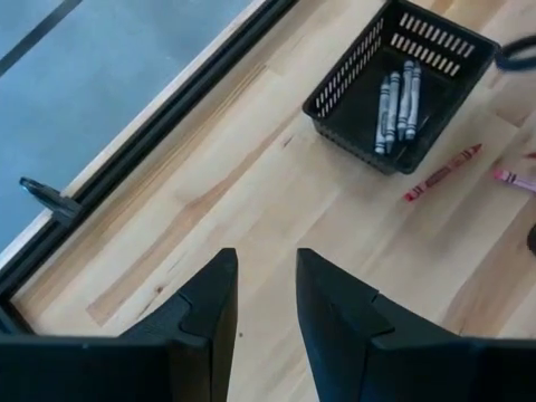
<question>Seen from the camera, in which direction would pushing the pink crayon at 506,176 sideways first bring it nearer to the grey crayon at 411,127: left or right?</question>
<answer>left</answer>
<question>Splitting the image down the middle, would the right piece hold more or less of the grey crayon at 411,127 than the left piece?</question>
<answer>more</answer>
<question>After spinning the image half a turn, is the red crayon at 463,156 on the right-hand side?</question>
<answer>no</answer>
